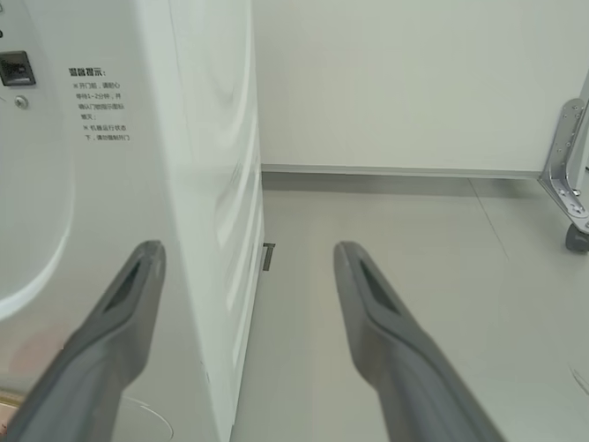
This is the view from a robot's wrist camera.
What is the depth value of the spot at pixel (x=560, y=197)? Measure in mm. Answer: About 933 mm from the camera.
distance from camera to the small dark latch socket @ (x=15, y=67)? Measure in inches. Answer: About 10.0 in.
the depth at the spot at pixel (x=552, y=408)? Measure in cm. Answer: That's 60.2 cm.
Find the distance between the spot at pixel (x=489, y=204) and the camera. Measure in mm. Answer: About 1030 mm from the camera.
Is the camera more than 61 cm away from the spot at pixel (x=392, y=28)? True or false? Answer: true
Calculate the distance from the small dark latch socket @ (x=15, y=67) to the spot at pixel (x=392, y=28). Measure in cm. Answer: 69.9 cm or so.
